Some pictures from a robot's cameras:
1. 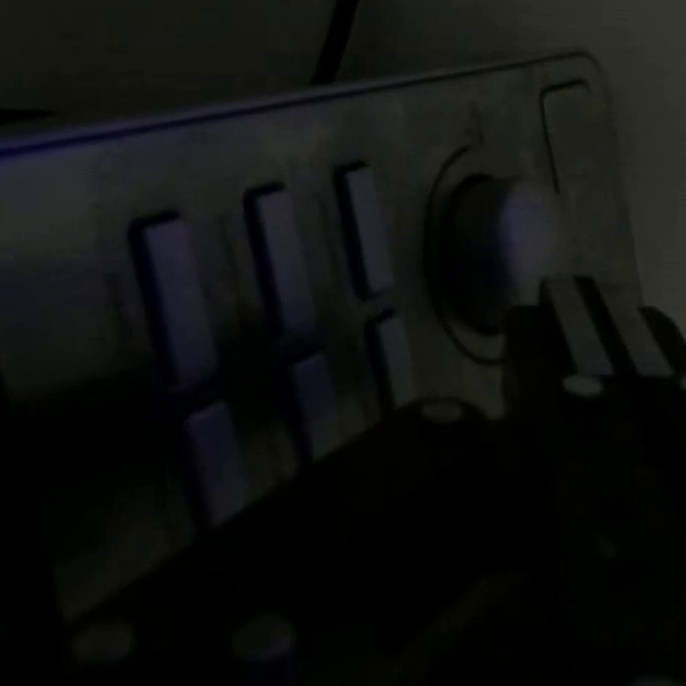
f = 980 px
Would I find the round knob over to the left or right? Right
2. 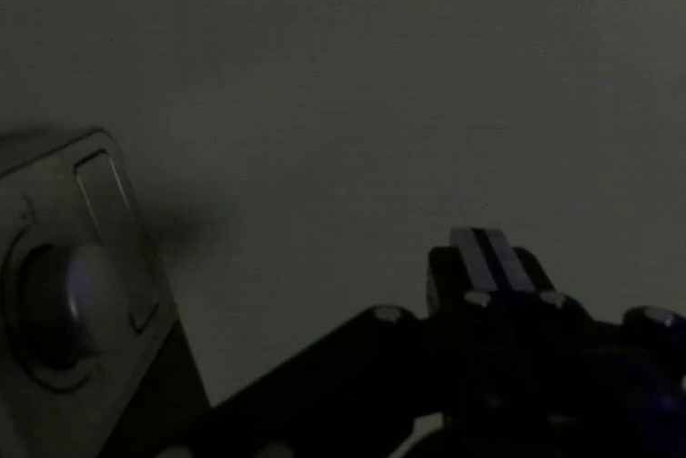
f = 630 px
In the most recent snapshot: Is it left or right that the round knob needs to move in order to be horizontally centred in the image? Right
